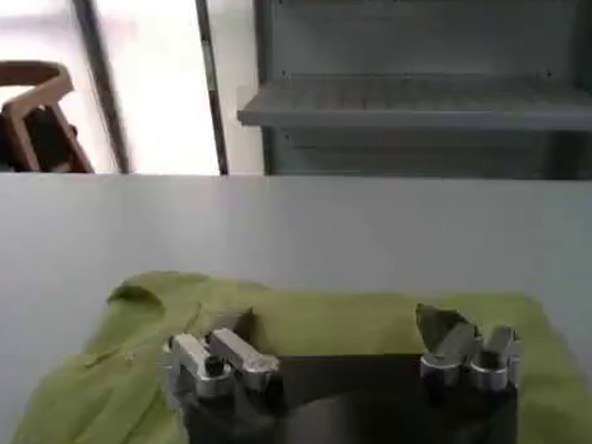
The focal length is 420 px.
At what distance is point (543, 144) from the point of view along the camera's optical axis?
1.240 meters

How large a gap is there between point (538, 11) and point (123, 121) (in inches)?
58.99

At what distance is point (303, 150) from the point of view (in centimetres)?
137.3

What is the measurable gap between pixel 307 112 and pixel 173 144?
0.923m

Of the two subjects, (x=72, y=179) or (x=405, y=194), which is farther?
(x=72, y=179)

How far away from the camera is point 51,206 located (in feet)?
1.456

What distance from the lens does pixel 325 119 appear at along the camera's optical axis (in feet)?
3.136

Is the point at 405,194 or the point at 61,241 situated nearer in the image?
the point at 61,241

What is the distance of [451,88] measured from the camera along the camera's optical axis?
108.2cm

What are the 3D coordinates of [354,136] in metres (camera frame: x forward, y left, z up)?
(1.321, -0.186, 0.268)

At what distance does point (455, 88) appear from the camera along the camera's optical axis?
3.544 feet

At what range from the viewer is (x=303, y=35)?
1239 millimetres

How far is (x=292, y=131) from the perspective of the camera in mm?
1350

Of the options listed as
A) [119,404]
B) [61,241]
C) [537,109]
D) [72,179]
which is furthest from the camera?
[537,109]

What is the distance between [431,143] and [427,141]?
13 millimetres

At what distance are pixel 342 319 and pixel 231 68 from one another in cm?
141.4

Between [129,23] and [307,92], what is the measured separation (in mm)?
827

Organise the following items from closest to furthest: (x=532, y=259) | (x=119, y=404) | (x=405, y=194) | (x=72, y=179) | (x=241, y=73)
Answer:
(x=119, y=404), (x=532, y=259), (x=405, y=194), (x=72, y=179), (x=241, y=73)

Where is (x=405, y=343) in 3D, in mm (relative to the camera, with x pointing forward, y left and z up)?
(223, -60, -66)

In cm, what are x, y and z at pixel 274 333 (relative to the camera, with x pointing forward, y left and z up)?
(23.5, 1.2, -6.3)

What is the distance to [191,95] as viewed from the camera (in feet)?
5.284

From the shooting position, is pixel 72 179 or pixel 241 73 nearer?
pixel 72 179

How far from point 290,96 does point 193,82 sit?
639mm
